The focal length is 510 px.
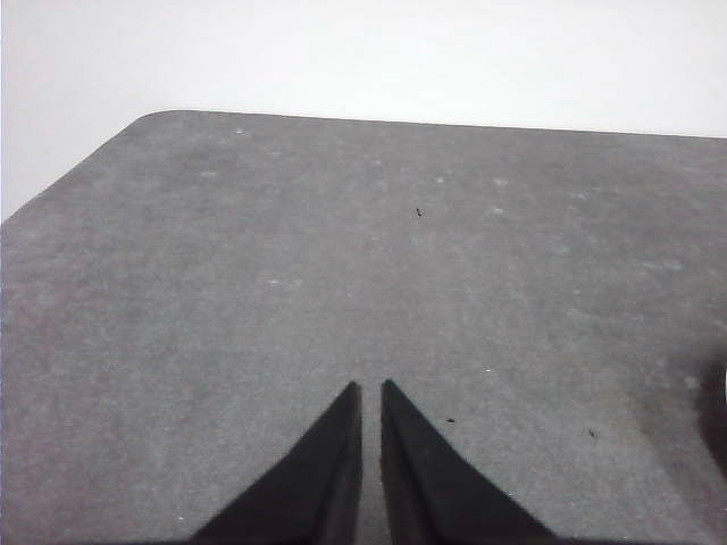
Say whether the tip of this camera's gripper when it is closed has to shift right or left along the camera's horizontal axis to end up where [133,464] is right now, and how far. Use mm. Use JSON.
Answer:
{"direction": "left", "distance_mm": 111}

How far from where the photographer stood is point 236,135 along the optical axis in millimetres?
626

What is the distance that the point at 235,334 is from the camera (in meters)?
0.318

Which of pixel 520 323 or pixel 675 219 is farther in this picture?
pixel 675 219

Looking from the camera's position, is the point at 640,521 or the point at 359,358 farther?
the point at 359,358

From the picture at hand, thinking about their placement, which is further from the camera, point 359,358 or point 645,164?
point 645,164

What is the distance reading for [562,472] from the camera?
0.246m

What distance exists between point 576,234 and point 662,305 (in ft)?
0.355

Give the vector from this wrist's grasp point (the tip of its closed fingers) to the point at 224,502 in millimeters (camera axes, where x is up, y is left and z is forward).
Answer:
(-70, 65, 102)

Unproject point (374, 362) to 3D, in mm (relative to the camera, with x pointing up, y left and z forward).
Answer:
(-53, -1, 303)

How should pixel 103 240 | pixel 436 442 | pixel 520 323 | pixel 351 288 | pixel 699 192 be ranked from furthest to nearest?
pixel 699 192 > pixel 103 240 > pixel 351 288 > pixel 520 323 > pixel 436 442

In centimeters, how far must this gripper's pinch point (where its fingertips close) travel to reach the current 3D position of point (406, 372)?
17.8

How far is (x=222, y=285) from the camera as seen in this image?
36.1 cm

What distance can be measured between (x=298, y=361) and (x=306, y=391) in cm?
2.4

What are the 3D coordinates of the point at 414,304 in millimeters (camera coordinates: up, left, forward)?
(-22, -29, 354)

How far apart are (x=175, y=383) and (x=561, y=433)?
20.6cm

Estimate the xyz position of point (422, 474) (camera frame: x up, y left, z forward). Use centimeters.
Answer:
(-3.2, -0.8, 8.1)

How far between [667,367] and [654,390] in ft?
0.088

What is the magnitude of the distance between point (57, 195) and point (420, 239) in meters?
0.328

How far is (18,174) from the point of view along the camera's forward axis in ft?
2.425

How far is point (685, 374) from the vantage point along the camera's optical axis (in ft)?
1.013

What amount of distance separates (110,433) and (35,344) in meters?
0.093

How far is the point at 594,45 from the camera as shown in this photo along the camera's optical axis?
2.152 ft

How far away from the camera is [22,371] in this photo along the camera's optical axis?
0.930 feet

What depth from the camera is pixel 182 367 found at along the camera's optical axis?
0.958ft

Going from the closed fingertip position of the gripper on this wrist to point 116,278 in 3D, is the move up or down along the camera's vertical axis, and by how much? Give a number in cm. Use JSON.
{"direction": "up", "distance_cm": 2.6}

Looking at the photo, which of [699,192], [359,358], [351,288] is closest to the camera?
[359,358]
